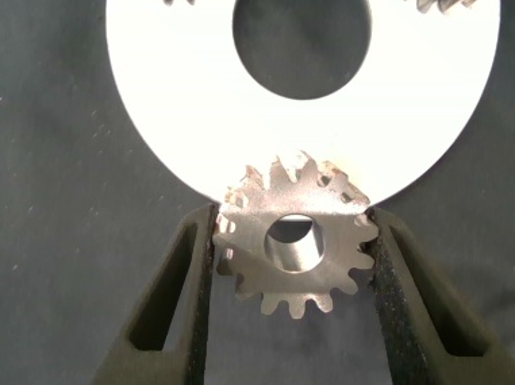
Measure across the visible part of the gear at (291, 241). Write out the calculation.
Physical span ≈ 3.7 cm
Opposite edges: (258, 292), (339, 170)
Span in pixels = sqrt((339 - 258)^2 + (292 - 170)^2) = 146 px
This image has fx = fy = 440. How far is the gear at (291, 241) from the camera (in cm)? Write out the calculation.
Depth = focal length * physical span / span in pixels = 440 * 3.7 / 146 = 11.2 cm
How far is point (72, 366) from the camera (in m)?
0.185
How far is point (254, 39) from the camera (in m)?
0.159
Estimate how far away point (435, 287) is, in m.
0.093
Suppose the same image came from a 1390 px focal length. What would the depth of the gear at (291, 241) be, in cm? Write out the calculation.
Depth = focal length * physical span / span in pixels = 1390 * 3.7 / 146 = 35.2 cm
